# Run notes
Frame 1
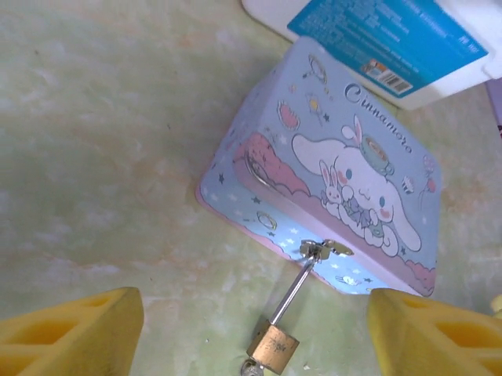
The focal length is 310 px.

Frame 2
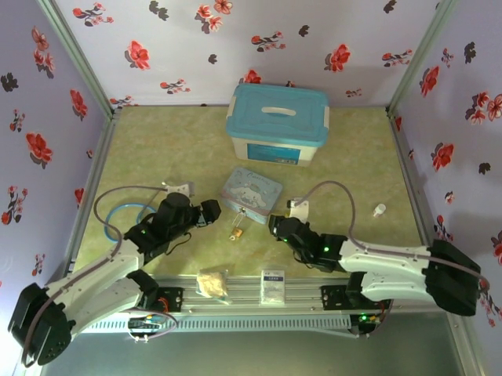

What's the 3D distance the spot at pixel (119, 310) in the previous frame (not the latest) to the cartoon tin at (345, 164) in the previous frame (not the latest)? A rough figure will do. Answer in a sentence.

The distance from the spot at pixel (119, 310) in the previous frame (not the latest) to the cartoon tin at (345, 164) in the previous frame (not the latest) is 16 cm.

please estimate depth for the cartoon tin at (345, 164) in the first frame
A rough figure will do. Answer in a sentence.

Looking through the camera, the cartoon tin at (345, 164) in the first frame is about 20 cm away.

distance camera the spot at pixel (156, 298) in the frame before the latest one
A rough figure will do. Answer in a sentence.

The range from the camera to the spot at pixel (156, 298) in the frame before the latest one is 19 cm.

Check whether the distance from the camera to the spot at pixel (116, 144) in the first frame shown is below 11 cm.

no

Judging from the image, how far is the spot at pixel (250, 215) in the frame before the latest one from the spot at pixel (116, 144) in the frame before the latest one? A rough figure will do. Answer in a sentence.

Measured in 3D, the distance from the spot at pixel (250, 215) in the frame before the latest one to the spot at pixel (116, 144) in the frame before the latest one is 10 cm.

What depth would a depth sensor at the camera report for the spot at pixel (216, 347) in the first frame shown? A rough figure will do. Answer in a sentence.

The camera is separated from the spot at pixel (216, 347) in the first frame shown by 20 cm.

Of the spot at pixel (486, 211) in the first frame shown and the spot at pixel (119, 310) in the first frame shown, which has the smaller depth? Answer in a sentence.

In the depth comparison of the spot at pixel (486, 211) in the first frame shown and the spot at pixel (119, 310) in the first frame shown, the closer one is the spot at pixel (119, 310) in the first frame shown.

